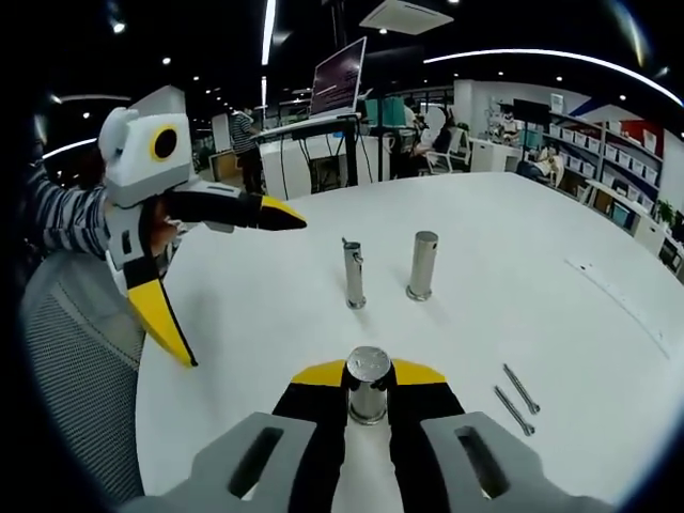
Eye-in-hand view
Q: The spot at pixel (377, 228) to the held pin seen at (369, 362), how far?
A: 26.2 cm
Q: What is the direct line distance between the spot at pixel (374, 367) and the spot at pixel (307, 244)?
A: 23.8 cm
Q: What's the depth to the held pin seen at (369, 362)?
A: 9.6 cm
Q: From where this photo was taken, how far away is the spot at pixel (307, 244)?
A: 30.8 cm
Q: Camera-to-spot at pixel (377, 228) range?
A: 33.8 cm
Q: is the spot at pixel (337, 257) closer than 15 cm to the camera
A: no
